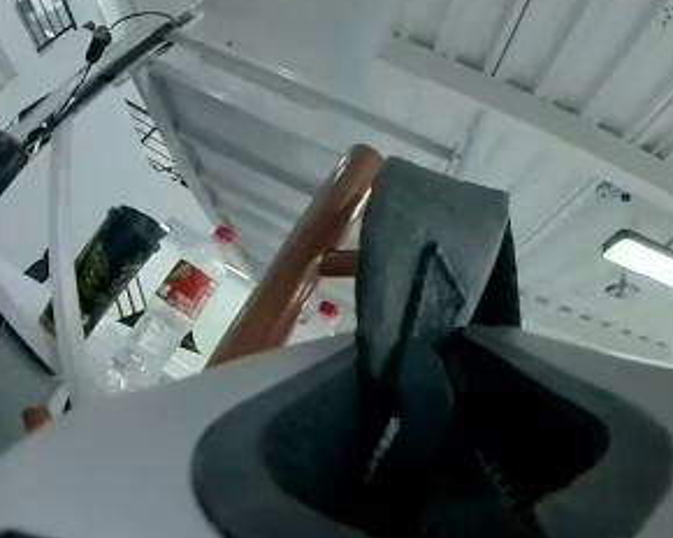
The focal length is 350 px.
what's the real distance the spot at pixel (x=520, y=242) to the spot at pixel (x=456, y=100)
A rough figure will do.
Roughly 136 cm in a straight line.
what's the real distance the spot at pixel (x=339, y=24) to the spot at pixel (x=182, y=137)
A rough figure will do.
Roughly 83 cm in a straight line.
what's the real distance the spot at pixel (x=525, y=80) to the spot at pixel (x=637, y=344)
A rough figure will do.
Roughly 310 cm in a straight line.
